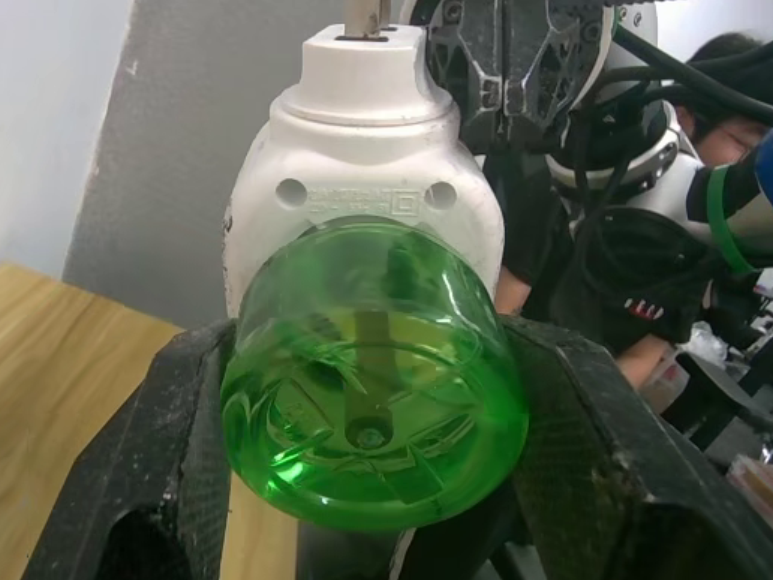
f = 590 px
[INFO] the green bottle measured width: 4 centimetres
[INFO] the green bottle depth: 8 centimetres
